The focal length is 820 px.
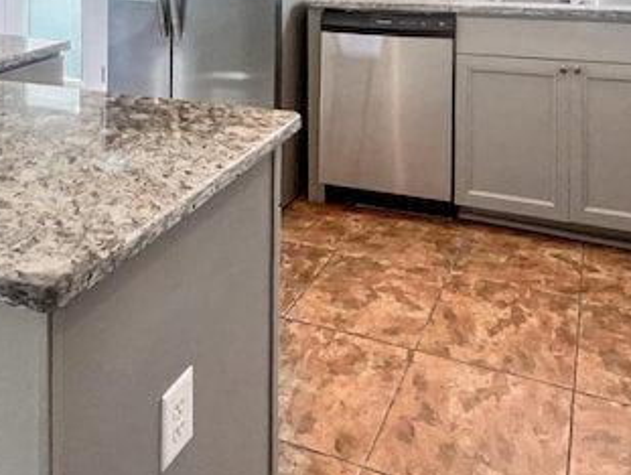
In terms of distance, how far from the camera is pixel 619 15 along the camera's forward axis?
313cm

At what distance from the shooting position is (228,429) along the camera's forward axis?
133 cm

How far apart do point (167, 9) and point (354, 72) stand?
2.73ft

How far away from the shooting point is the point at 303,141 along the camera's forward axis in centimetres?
406

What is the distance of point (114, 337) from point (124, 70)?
9.88 ft

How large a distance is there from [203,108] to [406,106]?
2.31 metres

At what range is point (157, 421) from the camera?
1070mm

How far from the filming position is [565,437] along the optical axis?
2.00 meters

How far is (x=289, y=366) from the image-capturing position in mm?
2395

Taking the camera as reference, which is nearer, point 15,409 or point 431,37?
point 15,409

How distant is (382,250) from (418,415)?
4.29 ft

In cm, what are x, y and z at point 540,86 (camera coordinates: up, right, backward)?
(60, 91, -336)

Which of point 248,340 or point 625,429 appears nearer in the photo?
point 248,340

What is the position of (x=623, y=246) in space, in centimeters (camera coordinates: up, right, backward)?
(-4, 127, -335)

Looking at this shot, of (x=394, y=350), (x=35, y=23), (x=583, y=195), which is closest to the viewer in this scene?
(x=394, y=350)

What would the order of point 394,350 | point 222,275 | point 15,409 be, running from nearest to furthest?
1. point 15,409
2. point 222,275
3. point 394,350

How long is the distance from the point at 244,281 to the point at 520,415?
1085 mm

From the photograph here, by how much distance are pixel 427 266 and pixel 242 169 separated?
2089mm

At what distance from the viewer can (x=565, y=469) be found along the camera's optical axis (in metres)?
1.86

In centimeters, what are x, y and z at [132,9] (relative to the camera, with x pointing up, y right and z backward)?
(97, -78, -371)

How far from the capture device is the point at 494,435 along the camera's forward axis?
202cm

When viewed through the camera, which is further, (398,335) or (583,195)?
(583,195)

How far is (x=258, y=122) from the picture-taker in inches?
54.3
